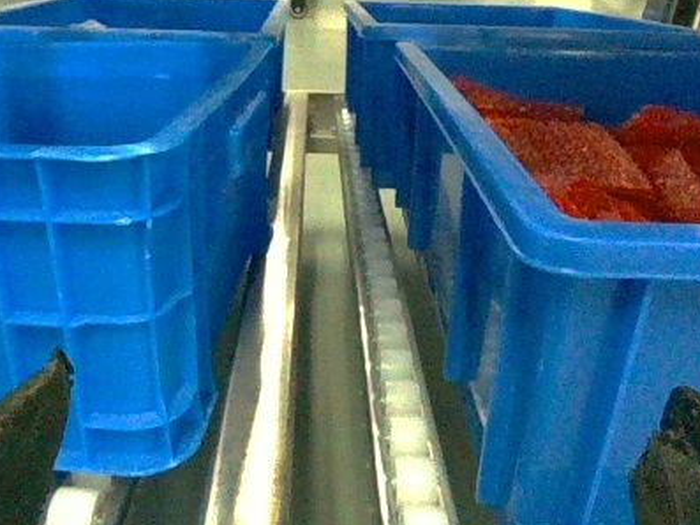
What's the camera depth reading for point (275, 263)? A rough figure will do.
Answer:
approximately 58 cm
Which one is deeper in the image, point (29, 133) or point (281, 369)?
Answer:
point (29, 133)
Need to know if point (672, 208) is further from the camera than point (235, 173). Yes or no?
Answer:
yes
How far is point (404, 383) from me, looking through this camera? A rough figure will do.
Answer:
approximately 46 cm
Need depth of point (662, 194) from the camera. A rough figure will do.
Answer:
approximately 55 cm
I want to know how far point (275, 263) is from point (281, 369). A rough figure will do.
Answer:
approximately 14 cm
